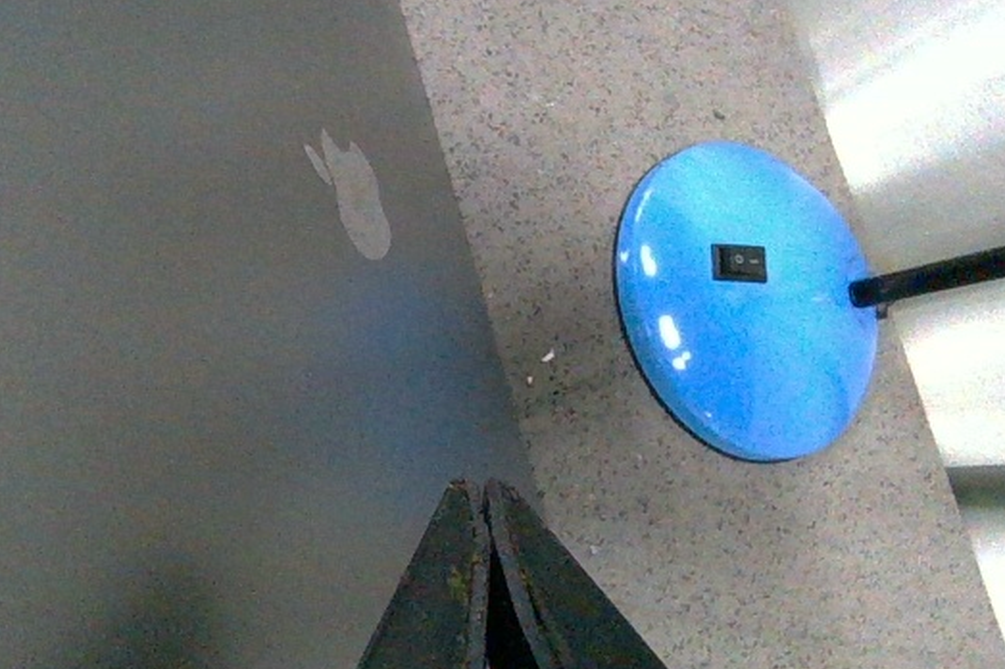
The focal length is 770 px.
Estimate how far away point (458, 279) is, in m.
0.27
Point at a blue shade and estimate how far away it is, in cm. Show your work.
Location: (761, 366)
Edge pixels: (718, 143), (773, 461)
Apparent size = √((773 - 718)² + (461 - 143)²) = 323 px
Actual size ≈ 14.0 cm
Distance = focal length × actual size / apparent size = 770 × 14.0 / 323 = 33.4 cm
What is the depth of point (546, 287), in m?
0.30
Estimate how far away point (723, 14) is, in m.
0.38
